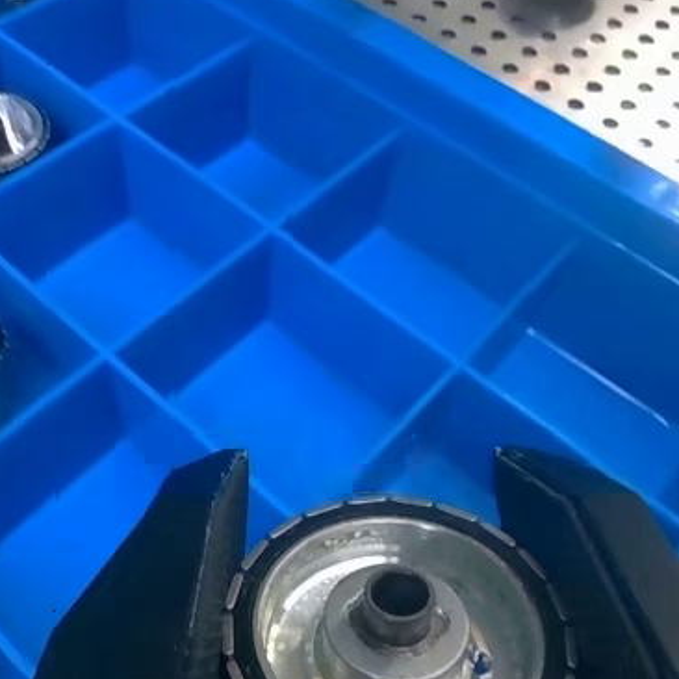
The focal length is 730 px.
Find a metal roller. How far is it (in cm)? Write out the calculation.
Pixel: (396, 633)
Edge pixels: (227, 673), (572, 673)
Apparent size = 572 − 227 = 345 px
Physical size ≈ 3.6 cm
Depth = focal length × physical size ÷ apparent size = 730 × 3.6 ÷ 345 = 7.6 cm
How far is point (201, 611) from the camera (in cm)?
7.1
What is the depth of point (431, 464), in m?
0.178
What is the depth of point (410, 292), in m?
0.207
